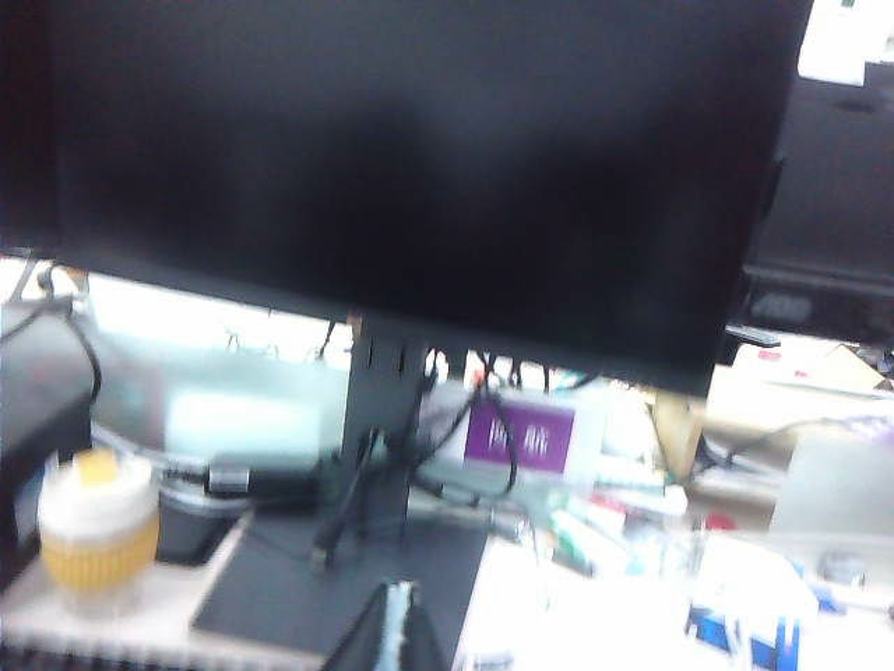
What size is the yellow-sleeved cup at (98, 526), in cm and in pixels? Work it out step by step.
Actual span: about 11.3 cm
Opposite edges: (98, 449), (98, 592)
Span in the image = 592 - 449 = 143 px
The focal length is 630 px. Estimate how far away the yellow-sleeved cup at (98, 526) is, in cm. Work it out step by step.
Depth = focal length * actual span / span in the image = 630 * 11.3 / 143 = 49.8 cm
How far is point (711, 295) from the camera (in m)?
0.438
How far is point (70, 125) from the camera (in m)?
0.526
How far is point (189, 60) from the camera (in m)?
0.486
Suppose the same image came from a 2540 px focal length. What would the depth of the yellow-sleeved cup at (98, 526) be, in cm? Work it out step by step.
Depth = focal length * actual span / span in the image = 2540 * 11.3 / 143 = 200.7 cm
